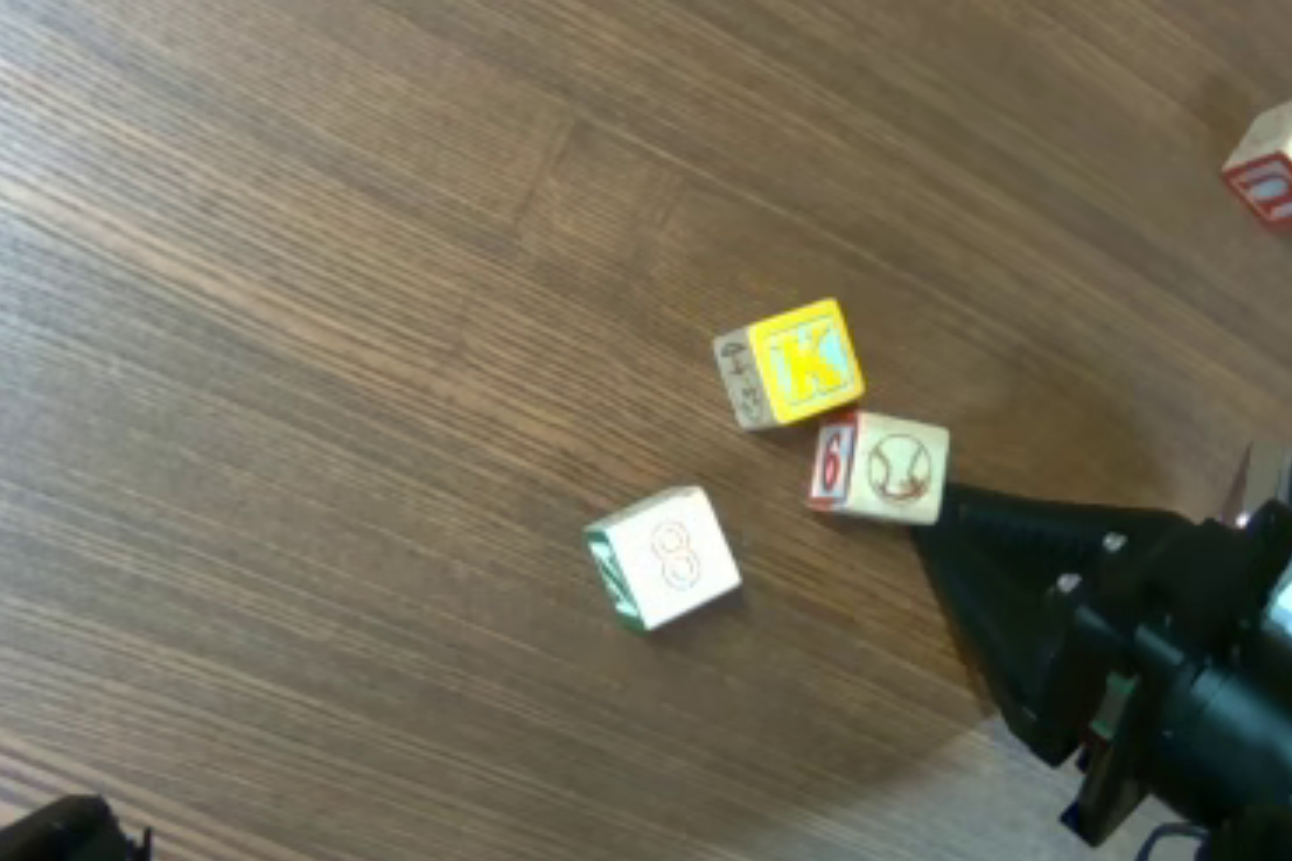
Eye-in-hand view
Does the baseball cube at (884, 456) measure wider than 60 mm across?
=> no
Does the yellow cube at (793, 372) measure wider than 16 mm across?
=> yes
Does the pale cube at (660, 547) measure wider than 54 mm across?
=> no
